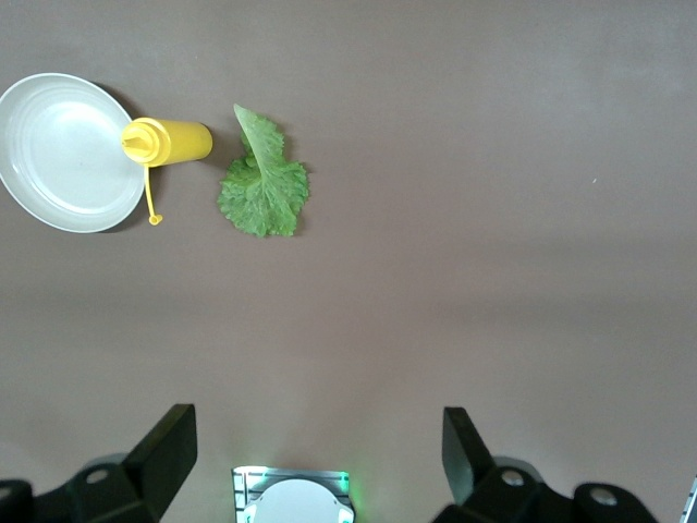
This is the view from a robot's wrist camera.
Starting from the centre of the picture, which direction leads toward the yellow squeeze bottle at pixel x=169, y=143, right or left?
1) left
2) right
1
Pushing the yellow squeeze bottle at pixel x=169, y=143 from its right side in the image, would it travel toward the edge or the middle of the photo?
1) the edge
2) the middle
1
